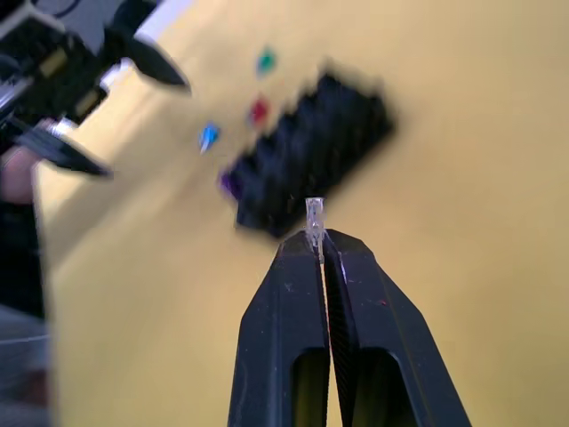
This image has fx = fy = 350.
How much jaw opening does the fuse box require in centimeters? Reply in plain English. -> For the fuse box, the width is 5.1 cm.
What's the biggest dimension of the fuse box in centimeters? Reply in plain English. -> The span of the fuse box along its longest direction is 10.6 cm.
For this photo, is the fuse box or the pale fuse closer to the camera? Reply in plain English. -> For the fuse box versus the pale fuse, closer to the camera is the pale fuse.
